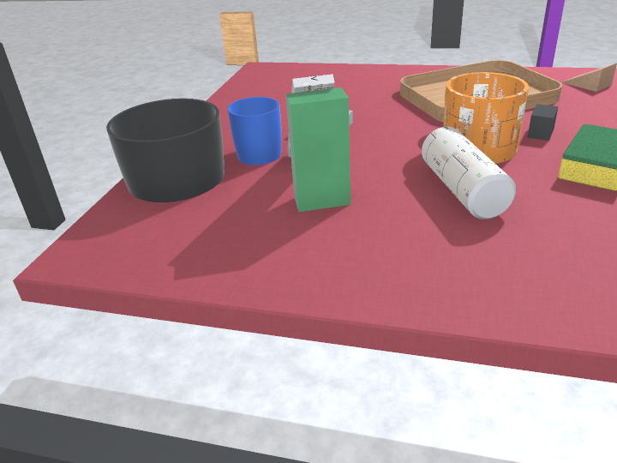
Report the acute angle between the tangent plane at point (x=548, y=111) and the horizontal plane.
0 deg
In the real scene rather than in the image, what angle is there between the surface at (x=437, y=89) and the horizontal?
0 deg
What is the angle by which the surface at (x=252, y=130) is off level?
89 deg
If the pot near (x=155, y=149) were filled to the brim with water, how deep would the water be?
7.3 cm
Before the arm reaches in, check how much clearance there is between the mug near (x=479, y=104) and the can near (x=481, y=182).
0.6 cm
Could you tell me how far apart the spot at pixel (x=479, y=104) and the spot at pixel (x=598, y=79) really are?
33.3 cm
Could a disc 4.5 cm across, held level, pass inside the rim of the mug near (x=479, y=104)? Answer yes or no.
Yes
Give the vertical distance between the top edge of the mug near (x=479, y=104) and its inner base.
8.0 cm
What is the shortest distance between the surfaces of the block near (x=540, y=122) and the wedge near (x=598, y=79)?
17.0 cm
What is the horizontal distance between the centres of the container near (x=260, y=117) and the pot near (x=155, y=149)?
11.5 cm
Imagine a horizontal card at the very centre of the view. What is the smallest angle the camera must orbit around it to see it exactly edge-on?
34 deg
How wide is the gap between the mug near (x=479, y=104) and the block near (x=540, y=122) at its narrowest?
2.5 cm
